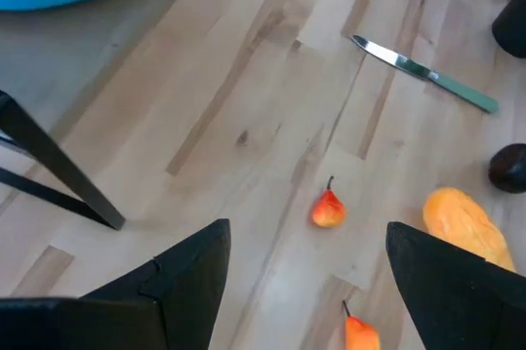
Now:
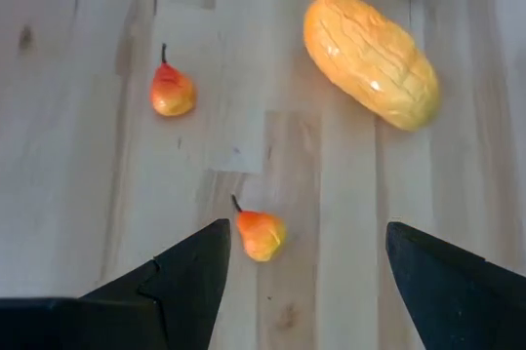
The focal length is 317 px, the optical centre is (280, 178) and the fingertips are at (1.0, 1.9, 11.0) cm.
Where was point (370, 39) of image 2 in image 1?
[477, 232]
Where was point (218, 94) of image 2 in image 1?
[352, 220]
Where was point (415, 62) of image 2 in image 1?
[504, 258]
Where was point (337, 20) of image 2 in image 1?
[458, 211]
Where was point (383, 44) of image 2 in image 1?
[486, 238]
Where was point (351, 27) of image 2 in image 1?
[467, 219]
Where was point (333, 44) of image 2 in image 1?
[449, 223]
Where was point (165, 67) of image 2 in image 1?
[329, 193]
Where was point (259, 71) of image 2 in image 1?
[383, 214]
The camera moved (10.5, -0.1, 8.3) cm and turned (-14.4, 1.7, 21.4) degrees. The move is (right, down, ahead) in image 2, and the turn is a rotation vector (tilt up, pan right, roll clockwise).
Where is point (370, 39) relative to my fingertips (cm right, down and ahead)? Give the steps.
Same point in image 1: (477, 232)
Lens distortion: small
Corrected for the turn = (477, 232) rotated by (14.4, -1.7, -21.4) degrees = (459, 80)
Shift in x = 459 - 370 = 89 px
Pixels from centre = 459 - 280 = 179 px
Depth = (focal length · move right - pixels from centre · move ahead) / shift = (317 · 10.5 - 179 · 8.3) / 89 = (3328.5 - 1485.7) / 89 = 1842.8 / 89 = 20.7 cm
Right of the camera = (x - centre x) · depth / focal length = (370 - 280) · 20.7 / 317 = 5.9 cm
Down from the camera = (y - centre y) · depth / focal length = (39 - 178) · 20.7 / 317 = -9.1 cm
Offset = (right, down, depth) - fingertips = (5.9, -9.1, 20.7) - (1.0, 1.9, 11.0) = (4.9, -11.0, 9.7) cm
Would closing now pinch that exact spot? no
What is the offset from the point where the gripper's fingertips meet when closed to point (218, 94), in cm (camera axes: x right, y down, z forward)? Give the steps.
Same point in image 1: (352, 220)
Lens distortion: small
Corrected for the turn = (352, 220) rotated by (14.4, -1.7, -21.4) degrees = (338, 114)
Shift in x = 338 - 218 = 120 px
Pixels from centre = 338 - 280 = 58 px
Depth = (focal length · move right - pixels from centre · move ahead) / shift = (317 · 10.5 - 58 · 8.3) / 120 = (3328.5 - 481.4) / 120 = 2847.1 / 120 = 23.7 cm
Right of the camera = (x - centre x) · depth / focal length = (218 - 280) · 23.7 / 317 = -4.6 cm
Down from the camera = (y - centre y) · depth / focal length = (94 - 178) · 23.7 / 317 = -6.3 cm
Offset = (right, down, depth) - fingertips = (-4.6, -6.3, 23.7) - (1.0, 1.9, 11.0) = (-5.6, -8.2, 12.7) cm
Would closing now pinch that exact spot? no
